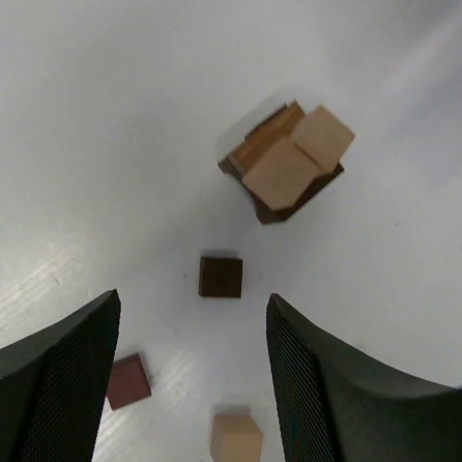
Were the tan block located at 322,135 moved across to the gripper's other side, would it appear left of the gripper in the image?

yes

Loading items starting from the right side of the image, is the tan block located at 322,135 loaded before or after the tan cube located at 236,440?

before

Viewing this photo the right way up, on which side of the dark brown block located at 128,387 does the tan cube located at 236,440 appear: right or left?

right

Were the dark brown block located at 128,387 exchanged with an item placed at the very middle of the picture, in which direction, left or right, would the item be carried?

left

